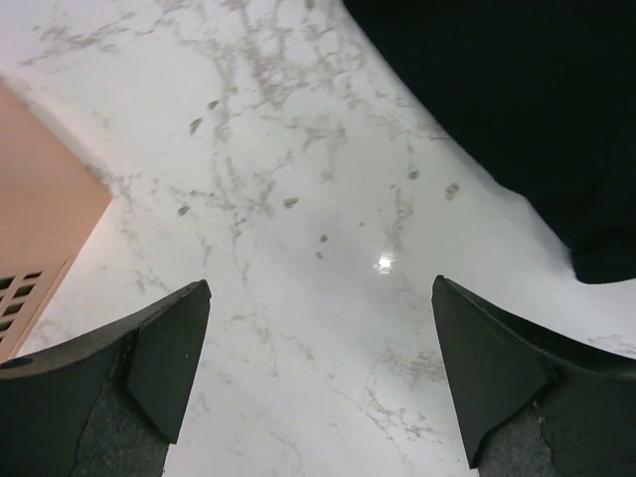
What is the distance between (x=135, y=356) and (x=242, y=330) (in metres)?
0.20

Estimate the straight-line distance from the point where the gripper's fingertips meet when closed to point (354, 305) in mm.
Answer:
115

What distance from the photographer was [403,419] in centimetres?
25.6

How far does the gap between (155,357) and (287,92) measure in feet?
0.67

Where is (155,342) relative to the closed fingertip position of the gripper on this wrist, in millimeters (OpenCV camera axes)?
(-42, 8, -48)

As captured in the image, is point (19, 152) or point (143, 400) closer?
point (143, 400)

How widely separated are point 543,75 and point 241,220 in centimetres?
20.1

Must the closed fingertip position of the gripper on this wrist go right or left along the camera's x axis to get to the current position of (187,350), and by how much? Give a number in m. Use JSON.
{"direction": "left", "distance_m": 0.042}

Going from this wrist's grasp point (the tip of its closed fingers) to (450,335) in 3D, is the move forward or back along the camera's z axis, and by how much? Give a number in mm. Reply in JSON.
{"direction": "back", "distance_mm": 22}

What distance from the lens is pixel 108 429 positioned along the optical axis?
0.261 feet

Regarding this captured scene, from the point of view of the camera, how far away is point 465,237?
0.23m

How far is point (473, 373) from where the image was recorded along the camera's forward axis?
10.8 cm

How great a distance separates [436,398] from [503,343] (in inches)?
7.06

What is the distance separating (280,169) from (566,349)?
213mm

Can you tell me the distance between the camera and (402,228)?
0.24 meters

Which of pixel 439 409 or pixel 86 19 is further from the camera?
pixel 86 19

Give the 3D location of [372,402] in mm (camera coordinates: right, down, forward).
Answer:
(33, 110, 262)

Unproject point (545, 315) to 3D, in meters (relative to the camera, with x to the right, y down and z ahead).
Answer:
(0.130, 0.044, 0.227)

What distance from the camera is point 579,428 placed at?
64 millimetres

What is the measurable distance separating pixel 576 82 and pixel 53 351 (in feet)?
0.78

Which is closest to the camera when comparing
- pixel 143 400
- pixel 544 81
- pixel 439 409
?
pixel 143 400

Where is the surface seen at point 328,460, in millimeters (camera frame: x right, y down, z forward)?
(3, 157, 275)

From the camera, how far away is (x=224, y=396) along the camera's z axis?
294mm

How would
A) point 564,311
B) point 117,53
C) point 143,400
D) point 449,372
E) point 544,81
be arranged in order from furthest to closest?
1. point 117,53
2. point 564,311
3. point 544,81
4. point 449,372
5. point 143,400

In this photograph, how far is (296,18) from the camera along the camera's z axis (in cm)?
25.2

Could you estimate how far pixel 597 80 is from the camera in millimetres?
189

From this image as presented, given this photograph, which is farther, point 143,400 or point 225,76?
point 225,76
